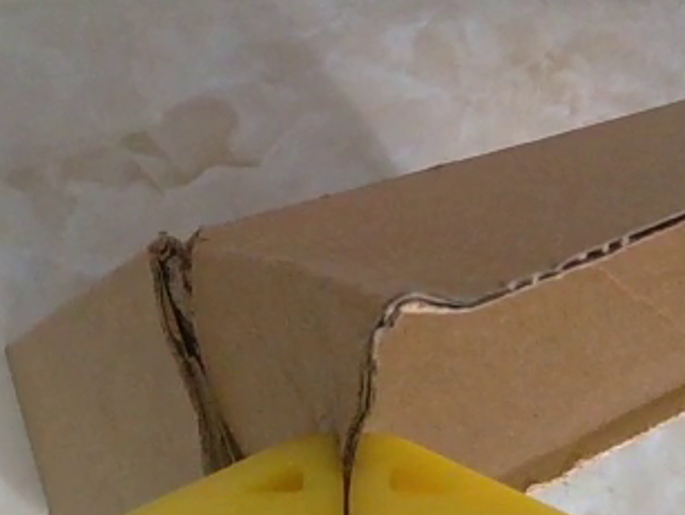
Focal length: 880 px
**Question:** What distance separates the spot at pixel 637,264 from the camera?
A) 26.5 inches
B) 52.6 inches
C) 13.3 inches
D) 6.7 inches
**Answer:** D

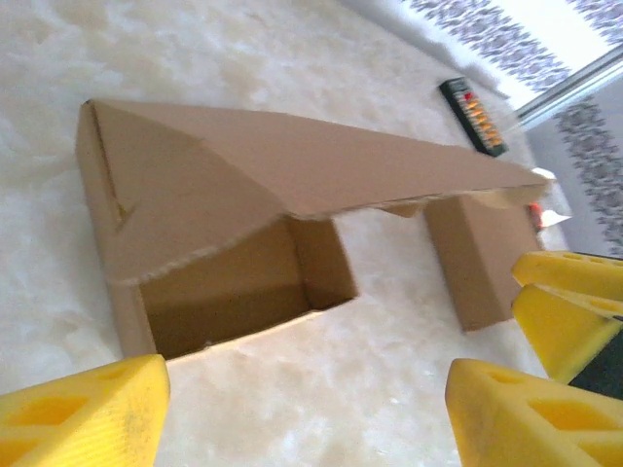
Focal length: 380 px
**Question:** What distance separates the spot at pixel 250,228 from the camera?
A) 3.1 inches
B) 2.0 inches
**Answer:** A

